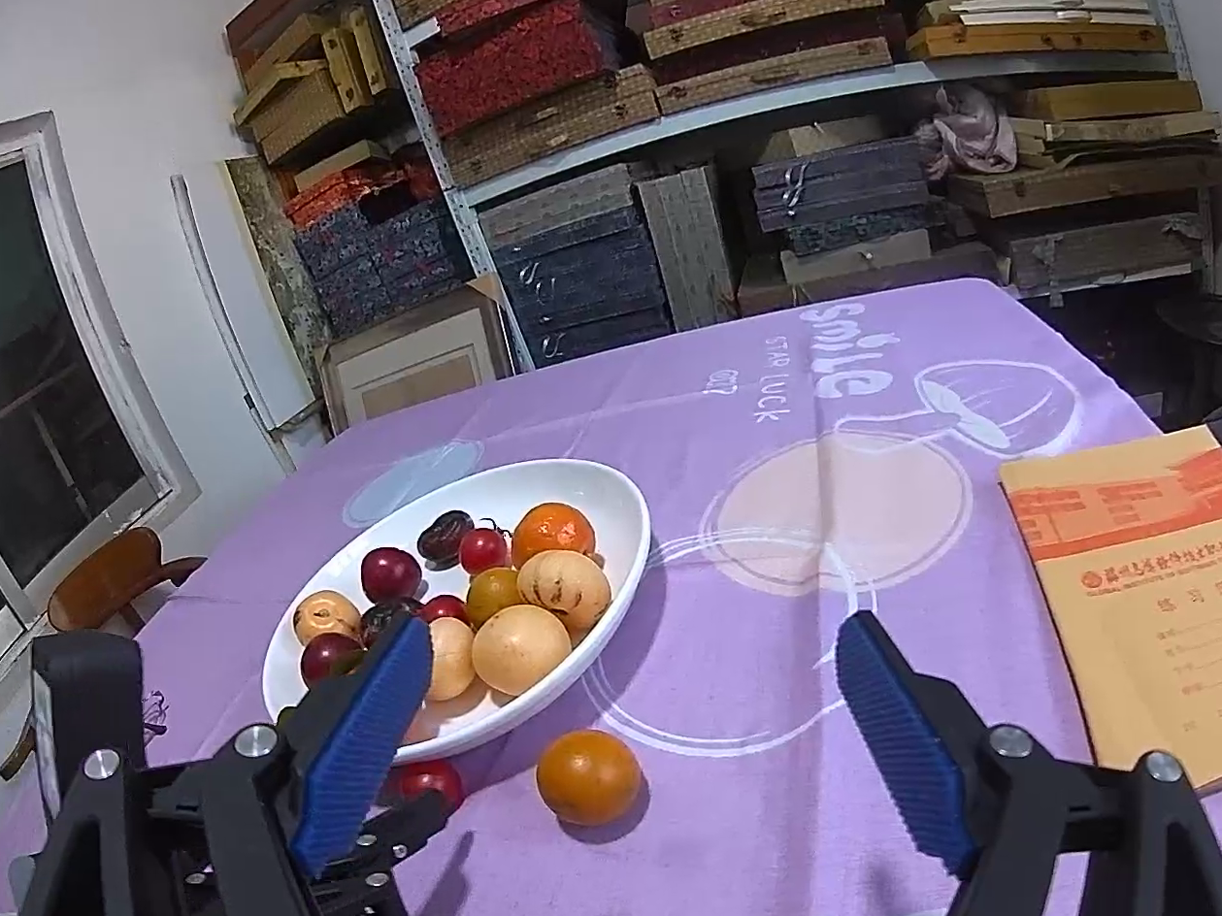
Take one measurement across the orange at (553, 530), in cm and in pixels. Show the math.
Actual size: about 4.3 cm
Edge pixels: (513, 538), (590, 524)
Size in the image = sqrt((590 - 513)^2 + (538 - 524)^2) = 78 px
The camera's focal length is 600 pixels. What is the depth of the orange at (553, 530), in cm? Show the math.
Distance from the camera = focal length * actual size / size in the image = 600 * 4.3 / 78 = 33.1 cm
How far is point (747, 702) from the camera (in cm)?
23.9
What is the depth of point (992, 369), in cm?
40.8
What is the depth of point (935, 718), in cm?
7.5
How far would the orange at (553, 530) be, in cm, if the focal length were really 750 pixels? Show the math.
Distance from the camera = focal length * actual size / size in the image = 750 * 4.3 / 78 = 41.3 cm
